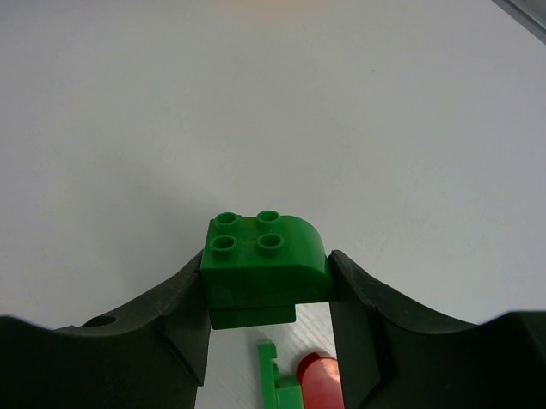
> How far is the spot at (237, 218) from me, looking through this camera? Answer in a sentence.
In this image, the depth of the spot at (237, 218) is roughly 13.0 cm.
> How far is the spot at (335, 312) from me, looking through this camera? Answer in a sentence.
In this image, the depth of the spot at (335, 312) is roughly 13.3 cm.
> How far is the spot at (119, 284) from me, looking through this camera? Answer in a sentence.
In this image, the depth of the spot at (119, 284) is roughly 28.3 cm.
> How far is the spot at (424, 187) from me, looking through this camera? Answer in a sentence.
In this image, the depth of the spot at (424, 187) is roughly 32.3 cm.
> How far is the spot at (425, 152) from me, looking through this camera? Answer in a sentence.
In this image, the depth of the spot at (425, 152) is roughly 33.3 cm.
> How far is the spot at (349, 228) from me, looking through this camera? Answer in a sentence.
In this image, the depth of the spot at (349, 228) is roughly 30.8 cm.
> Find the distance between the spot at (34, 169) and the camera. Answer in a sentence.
From the lens, the spot at (34, 169) is about 30.5 cm away.
